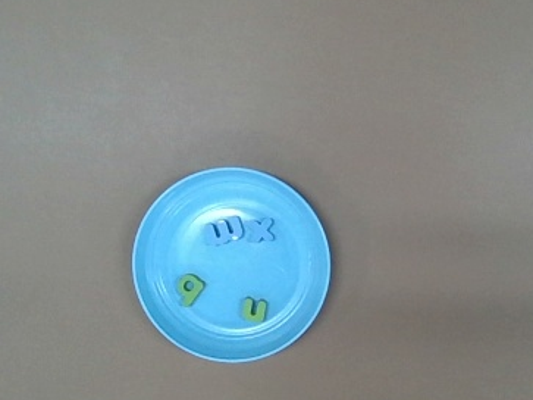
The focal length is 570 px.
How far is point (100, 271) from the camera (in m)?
0.596
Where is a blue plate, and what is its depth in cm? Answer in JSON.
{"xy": [231, 261], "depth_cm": 59.4}
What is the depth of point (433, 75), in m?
0.582
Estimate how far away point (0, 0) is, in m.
0.562
